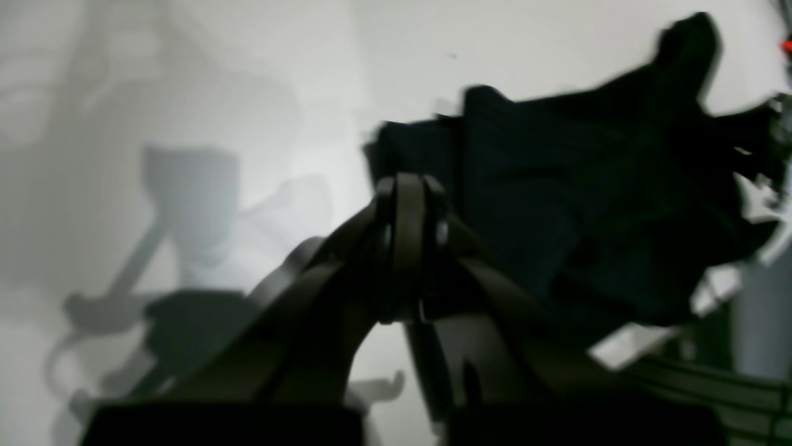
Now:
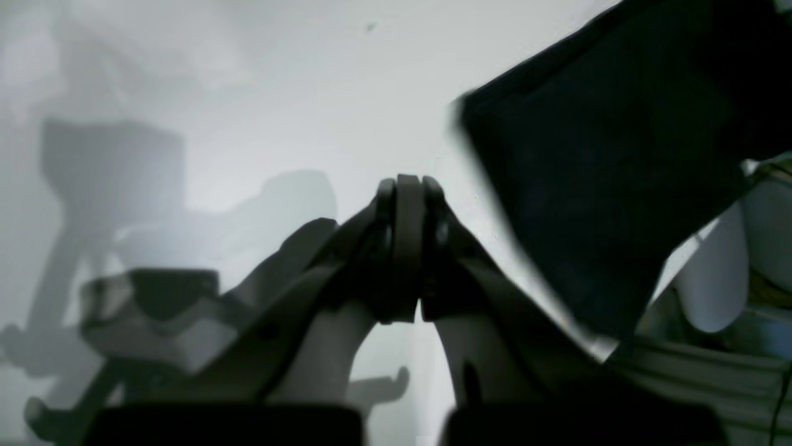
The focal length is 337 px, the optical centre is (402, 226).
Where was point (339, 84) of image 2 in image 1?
[419, 99]
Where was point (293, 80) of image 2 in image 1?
[388, 93]
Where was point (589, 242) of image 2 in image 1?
[616, 254]
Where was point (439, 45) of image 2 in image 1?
[499, 78]
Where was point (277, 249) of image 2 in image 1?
[360, 208]
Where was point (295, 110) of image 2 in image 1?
[386, 114]
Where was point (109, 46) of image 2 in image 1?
[278, 60]
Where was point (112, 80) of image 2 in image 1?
[277, 82]
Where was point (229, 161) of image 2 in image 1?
[338, 142]
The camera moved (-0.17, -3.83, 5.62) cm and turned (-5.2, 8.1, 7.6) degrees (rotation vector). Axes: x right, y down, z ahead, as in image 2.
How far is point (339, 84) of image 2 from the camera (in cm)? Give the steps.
In image 1: (419, 99)
Lens distortion: small
Corrected for the turn = (419, 99) rotated by (5.2, -8.1, -7.6) degrees = (351, 64)
Disparity in y = 64 - 84 = -20 px
Pixels from centre = 64 - 226 = -162 px
Depth = (focal length × move down - pixels from centre × move ahead) / disparity = (337 × (-3.83) - (-162) × 5.62) / (-20) = (-1290.71 - (-910.44)) / (-20) = -380.27 / (-20) = 19.0 cm
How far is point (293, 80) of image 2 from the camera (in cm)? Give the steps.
In image 1: (388, 93)
Lens distortion: small
Corrected for the turn = (388, 93) rotated by (5.2, -8.1, -7.6) degrees = (317, 60)
Disparity in x = 317 - 293 = 24 px
Pixels from centre = 317 - 402 = -85 px
Depth = (focal length × move right - pixels from centre × move ahead) / disparity = (337 × (-0.17) - (-85) × 5.62) / 24 = (-57.29 - (-477.7)) / 24 = 420.41 / 24 = 17.5 cm
